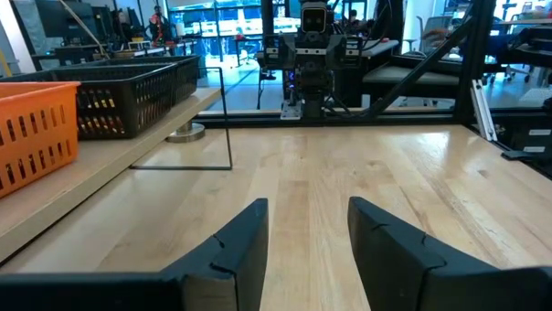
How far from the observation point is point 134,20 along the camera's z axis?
4.521m

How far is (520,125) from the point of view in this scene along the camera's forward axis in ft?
2.285

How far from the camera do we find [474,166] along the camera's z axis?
0.505 m

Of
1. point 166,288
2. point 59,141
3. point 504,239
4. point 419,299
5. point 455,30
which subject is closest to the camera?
point 166,288

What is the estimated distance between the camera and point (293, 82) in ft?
2.504

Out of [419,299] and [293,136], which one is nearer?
[419,299]

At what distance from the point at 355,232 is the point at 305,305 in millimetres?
208

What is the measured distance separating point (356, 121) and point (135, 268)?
1.933ft

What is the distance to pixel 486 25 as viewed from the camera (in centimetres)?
62.6

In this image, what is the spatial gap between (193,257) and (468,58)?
0.787 metres

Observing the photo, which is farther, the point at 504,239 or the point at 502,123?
the point at 502,123

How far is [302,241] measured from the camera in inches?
13.88

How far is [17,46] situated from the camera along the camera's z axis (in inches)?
167.28

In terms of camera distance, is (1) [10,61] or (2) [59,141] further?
(1) [10,61]

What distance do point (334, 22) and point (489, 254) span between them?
0.456m

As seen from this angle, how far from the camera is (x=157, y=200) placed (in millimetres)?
455

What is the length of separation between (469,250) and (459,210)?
0.080 metres

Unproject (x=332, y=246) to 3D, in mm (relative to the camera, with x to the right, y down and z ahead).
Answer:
(65, 106, 342)

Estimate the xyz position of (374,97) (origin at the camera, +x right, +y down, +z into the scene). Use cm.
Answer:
(33.8, -19.9, 101.5)

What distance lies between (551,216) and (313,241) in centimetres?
30.8

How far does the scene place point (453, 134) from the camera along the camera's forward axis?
65.5 centimetres

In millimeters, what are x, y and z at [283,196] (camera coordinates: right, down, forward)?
(12, 62, 447)

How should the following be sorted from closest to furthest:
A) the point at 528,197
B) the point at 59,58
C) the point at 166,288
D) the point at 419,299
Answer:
the point at 166,288 < the point at 419,299 < the point at 528,197 < the point at 59,58
